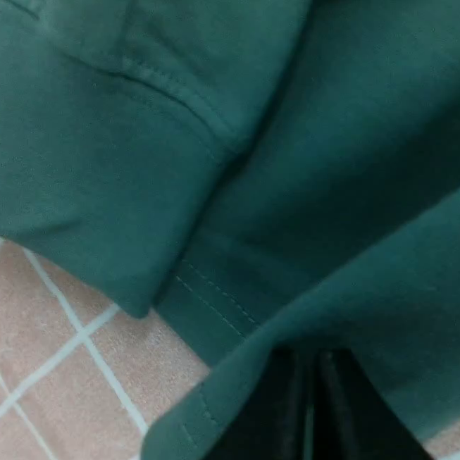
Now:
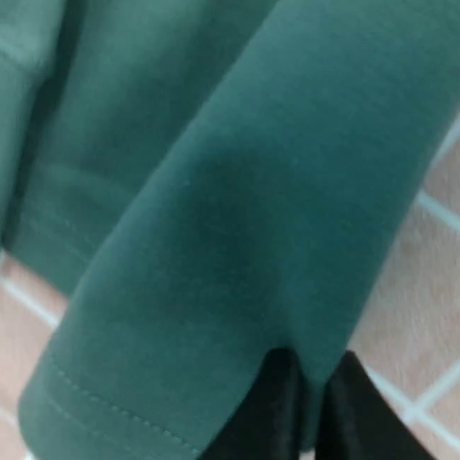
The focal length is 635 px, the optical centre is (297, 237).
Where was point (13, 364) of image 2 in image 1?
[80, 421]
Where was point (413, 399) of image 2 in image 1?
out of view
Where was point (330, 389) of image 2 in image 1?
on the gripper
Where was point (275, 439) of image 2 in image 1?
on the gripper
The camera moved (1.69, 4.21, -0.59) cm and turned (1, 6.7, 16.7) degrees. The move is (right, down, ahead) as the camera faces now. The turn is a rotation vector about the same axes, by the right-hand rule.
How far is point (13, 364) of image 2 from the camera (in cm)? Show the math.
In image 1: (80, 421)
Lens distortion: small
Without the rotation = (80, 421) rotated by (-1, -6.7, -16.7) degrees = (61, 510)
Disparity in y = 510 − 364 = 146 px
Pixels from centre = 510 − 237 = 273 px
Depth = (focal length × move down − pixels from centre × move ahead) / disparity = (635 × 4.21 − 273 × (-0.59)) / 146 = (2673.35 − (-161.07)) / 146 = 2834.42 / 146 = 19.4 cm
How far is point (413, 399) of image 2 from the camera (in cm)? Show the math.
In image 1: out of view, so can't triangulate
Depth by eye ≈ 16.3 cm
